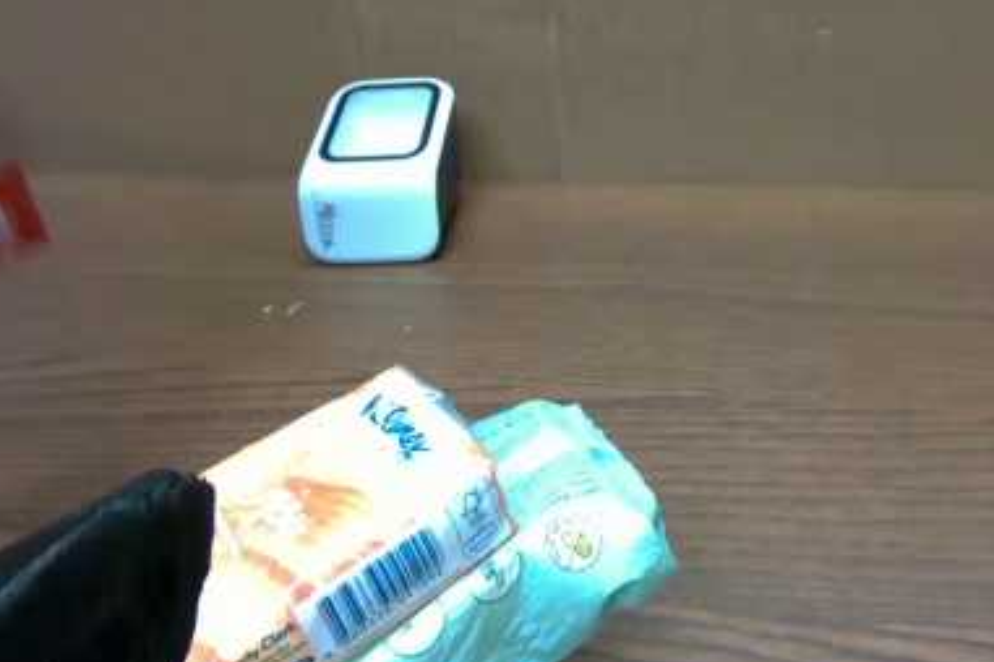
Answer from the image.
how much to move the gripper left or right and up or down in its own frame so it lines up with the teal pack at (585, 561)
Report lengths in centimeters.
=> 0.7 cm left / 7.8 cm down
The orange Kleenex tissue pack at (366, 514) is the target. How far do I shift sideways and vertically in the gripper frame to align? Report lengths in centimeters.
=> 5.3 cm left / 6.1 cm down
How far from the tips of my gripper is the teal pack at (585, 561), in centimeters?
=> 10.3 cm
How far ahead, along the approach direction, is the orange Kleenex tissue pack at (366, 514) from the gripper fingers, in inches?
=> 2.4 in
